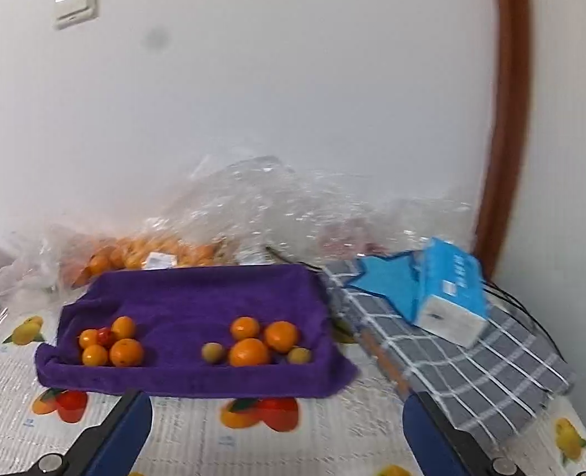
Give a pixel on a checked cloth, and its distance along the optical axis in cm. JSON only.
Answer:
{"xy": [453, 362], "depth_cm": 36.0}

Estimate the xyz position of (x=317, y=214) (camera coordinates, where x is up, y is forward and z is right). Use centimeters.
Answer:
(4.2, 60.3, 4.2)

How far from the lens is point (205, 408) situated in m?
0.318

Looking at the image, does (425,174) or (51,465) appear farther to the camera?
(425,174)

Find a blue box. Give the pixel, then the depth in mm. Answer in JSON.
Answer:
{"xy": [448, 293], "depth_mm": 383}

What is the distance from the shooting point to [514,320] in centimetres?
40.6

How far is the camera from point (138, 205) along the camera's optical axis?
0.610 m

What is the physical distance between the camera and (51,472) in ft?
0.174

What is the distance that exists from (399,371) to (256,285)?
25.4 centimetres

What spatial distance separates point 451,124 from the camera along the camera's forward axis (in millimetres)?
593

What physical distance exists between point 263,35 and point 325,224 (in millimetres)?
354

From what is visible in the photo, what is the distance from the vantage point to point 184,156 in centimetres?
58.4

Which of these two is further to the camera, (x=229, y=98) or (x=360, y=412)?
(x=229, y=98)

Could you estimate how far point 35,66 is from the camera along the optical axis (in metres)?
0.458

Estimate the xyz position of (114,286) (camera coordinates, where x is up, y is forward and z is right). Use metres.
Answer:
(-0.067, 0.479, -0.279)

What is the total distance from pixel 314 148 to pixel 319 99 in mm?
89

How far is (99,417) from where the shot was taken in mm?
292

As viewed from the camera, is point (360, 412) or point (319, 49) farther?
point (319, 49)

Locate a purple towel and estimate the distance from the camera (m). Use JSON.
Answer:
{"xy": [193, 301], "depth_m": 0.480}

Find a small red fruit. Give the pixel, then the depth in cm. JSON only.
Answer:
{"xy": [103, 336], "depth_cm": 36.0}

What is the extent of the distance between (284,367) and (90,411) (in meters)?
0.231
